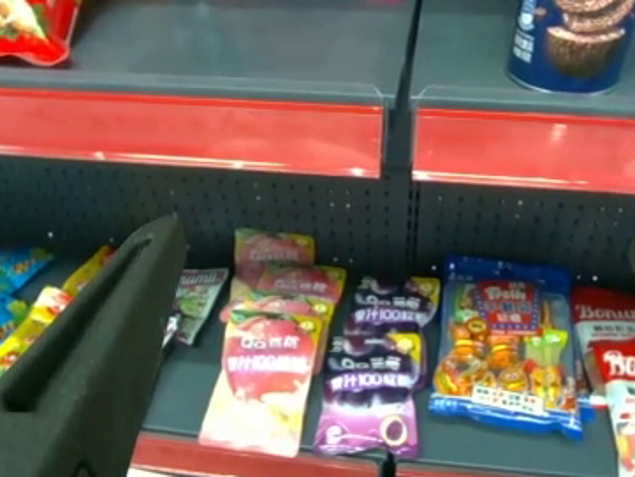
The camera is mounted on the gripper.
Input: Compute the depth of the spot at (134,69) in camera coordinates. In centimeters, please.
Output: Along the camera's viewing axis, the spot at (134,69) is 37.3 centimeters out.
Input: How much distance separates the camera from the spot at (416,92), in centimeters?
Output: The depth of the spot at (416,92) is 33.0 centimeters.
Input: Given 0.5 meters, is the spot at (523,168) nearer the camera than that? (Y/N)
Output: Y
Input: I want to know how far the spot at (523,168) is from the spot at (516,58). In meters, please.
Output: The Euclidean distance from the spot at (523,168) to the spot at (516,58) measures 0.068 meters.
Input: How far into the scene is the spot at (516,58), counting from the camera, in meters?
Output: The spot at (516,58) is at a depth of 0.330 meters.
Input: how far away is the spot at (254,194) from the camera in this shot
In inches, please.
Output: The camera is separated from the spot at (254,194) by 30.2 inches.
